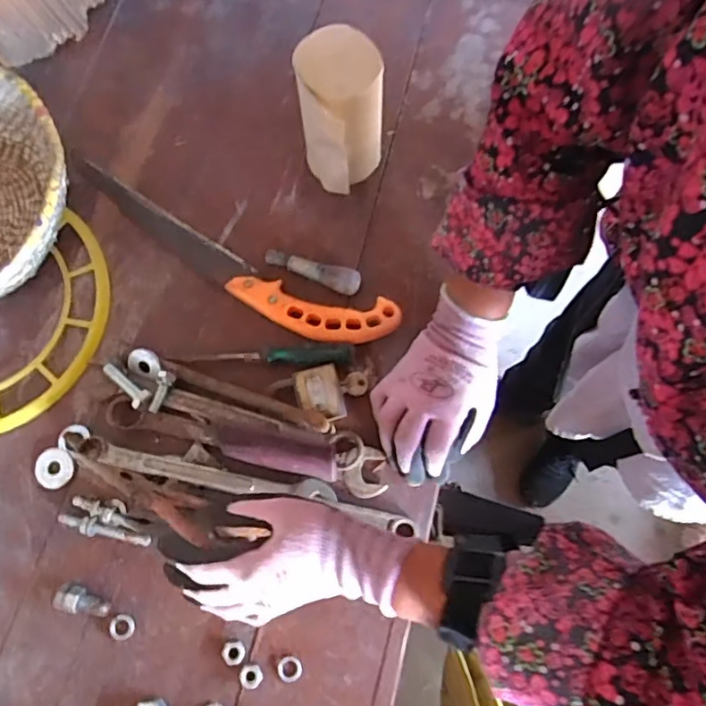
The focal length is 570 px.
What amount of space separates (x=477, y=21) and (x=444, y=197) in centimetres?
21.9

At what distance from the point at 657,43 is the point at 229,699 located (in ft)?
1.698

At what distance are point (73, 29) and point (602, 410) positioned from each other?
0.691 metres

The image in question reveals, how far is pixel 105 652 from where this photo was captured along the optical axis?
0.467 metres

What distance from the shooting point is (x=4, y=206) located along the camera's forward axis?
565mm

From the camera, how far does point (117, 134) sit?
60.9 cm

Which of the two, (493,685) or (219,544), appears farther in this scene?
(219,544)

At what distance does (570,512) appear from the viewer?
1.175 m

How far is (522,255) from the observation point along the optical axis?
40.3 centimetres

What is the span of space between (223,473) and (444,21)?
0.530m

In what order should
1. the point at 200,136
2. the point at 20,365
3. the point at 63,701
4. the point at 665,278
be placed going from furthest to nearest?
the point at 200,136 → the point at 20,365 → the point at 63,701 → the point at 665,278

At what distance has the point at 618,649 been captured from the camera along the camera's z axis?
0.291 metres

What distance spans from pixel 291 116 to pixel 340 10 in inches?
5.49

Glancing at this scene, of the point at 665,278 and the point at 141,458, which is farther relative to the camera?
the point at 141,458

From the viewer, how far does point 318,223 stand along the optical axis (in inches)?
22.56

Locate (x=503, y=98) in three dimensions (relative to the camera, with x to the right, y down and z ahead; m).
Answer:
(0.091, -0.154, 0.347)

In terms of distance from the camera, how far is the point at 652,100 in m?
0.233

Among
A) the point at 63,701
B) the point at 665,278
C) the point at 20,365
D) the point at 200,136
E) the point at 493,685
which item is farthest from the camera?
the point at 200,136

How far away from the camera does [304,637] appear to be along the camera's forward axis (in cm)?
46.8

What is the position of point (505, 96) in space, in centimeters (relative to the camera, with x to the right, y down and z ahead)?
(9.2, -15.5, 34.6)

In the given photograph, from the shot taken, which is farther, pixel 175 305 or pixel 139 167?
pixel 139 167

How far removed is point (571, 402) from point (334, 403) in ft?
0.825

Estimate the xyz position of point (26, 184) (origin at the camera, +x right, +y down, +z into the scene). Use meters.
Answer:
(-0.324, -0.167, 0.567)
